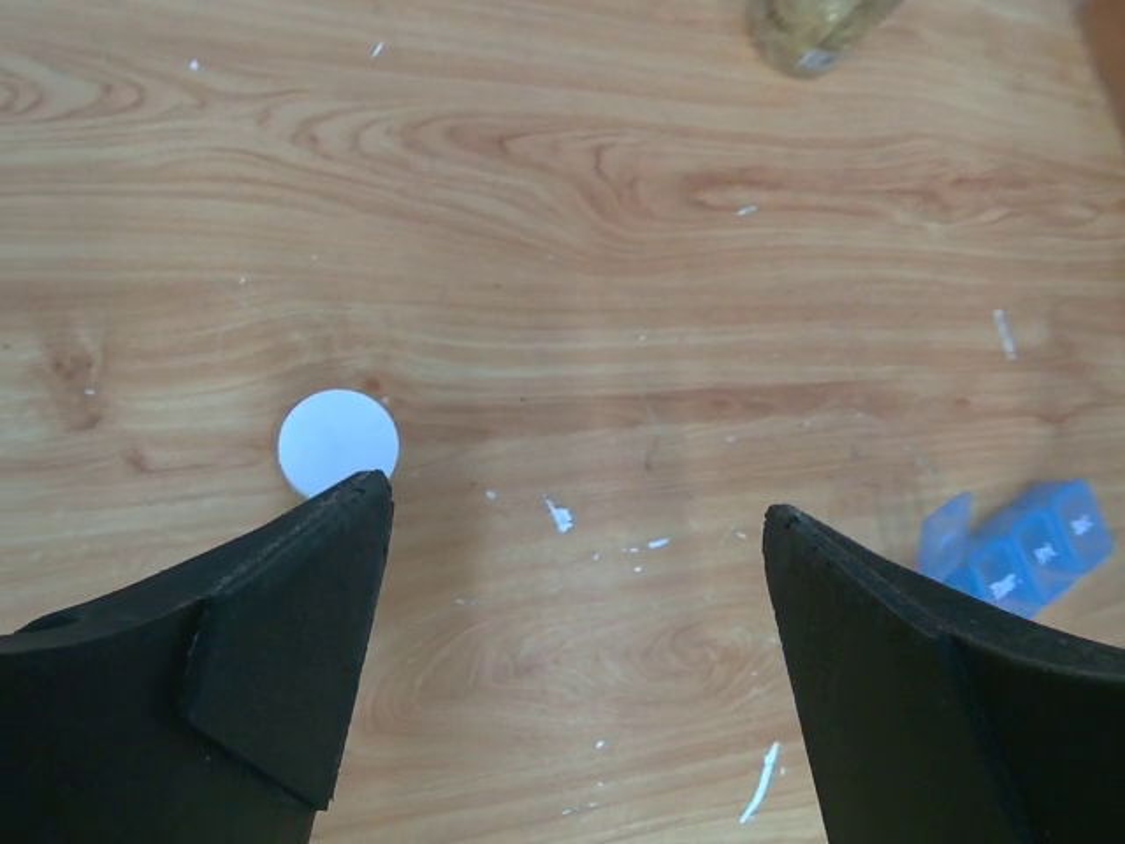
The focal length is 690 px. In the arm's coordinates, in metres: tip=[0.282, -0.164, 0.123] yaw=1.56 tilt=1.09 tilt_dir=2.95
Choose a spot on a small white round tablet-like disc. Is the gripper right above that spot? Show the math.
Small white round tablet-like disc: at (338, 435)
Going straight down, the gripper lands at: (476, 529)
Gap right in the image: about -0.050 m
Gap up in the image: about 0.029 m
Image right, in the arm's axes = (cos(yaw), sin(yaw)) = (cos(1.56), sin(1.56)) = (0.011, 1.000)
Image up, in the arm's axes = (-sin(yaw), cos(yaw)) = (-1.000, 0.011)
Move = gap right * image right + gap up * image up = -0.050 * (0.011, 1.000) + 0.029 * (-1.000, 0.011) = (-0.030, -0.050) m
Target = tip + move = (0.282, -0.164) + (-0.030, -0.050) = (0.252, -0.214) m
Distance to move = sqrt((-0.030)^2 + (-0.050)^2) = 0.058 m
Lined up (within 0.02 m)? 0.058 >= 0.02, so no
